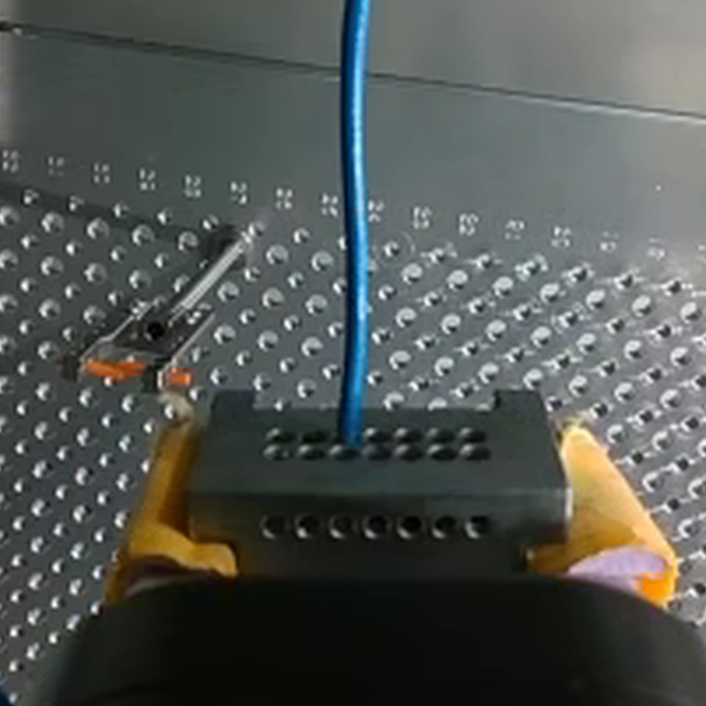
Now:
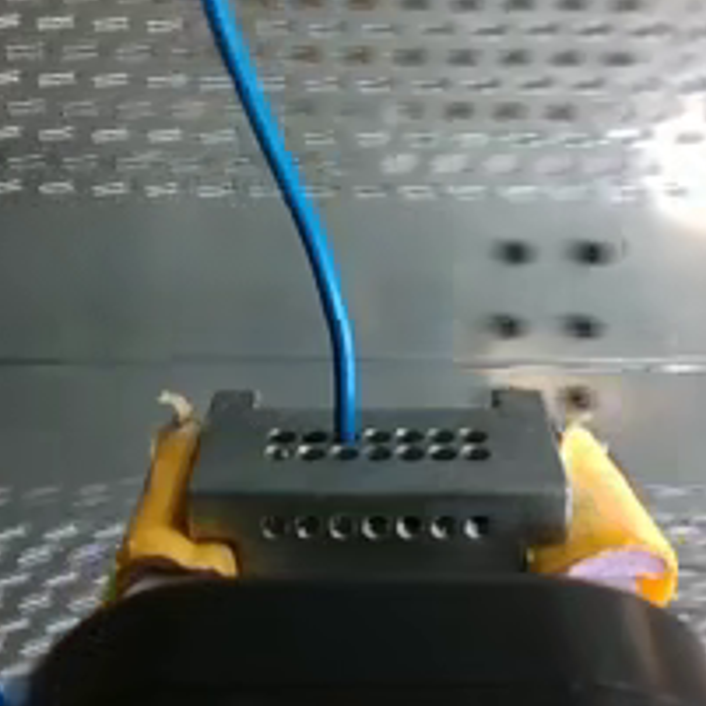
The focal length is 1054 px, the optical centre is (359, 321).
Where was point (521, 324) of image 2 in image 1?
out of view
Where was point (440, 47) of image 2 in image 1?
out of view
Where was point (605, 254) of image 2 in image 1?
out of view
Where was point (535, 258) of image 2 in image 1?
out of view
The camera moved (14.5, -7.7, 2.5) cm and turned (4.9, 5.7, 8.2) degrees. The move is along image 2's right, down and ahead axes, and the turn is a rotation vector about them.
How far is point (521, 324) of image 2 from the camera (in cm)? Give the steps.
In image 1: out of view, so can't triangulate
Depth by eye ≈ 42.5 cm
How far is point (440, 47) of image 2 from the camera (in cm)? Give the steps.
In image 1: out of view, so can't triangulate
Depth by eye ≈ 40.0 cm
